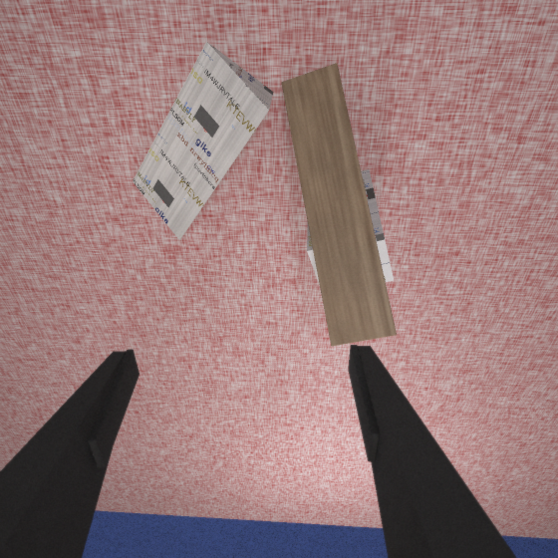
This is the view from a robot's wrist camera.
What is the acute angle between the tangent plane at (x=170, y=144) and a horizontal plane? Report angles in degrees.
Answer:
35 degrees.
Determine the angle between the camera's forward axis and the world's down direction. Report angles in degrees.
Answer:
40 degrees.
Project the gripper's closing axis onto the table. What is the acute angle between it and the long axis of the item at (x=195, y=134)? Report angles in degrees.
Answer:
54 degrees.
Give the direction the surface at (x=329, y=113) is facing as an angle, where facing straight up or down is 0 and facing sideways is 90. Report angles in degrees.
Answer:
49 degrees.
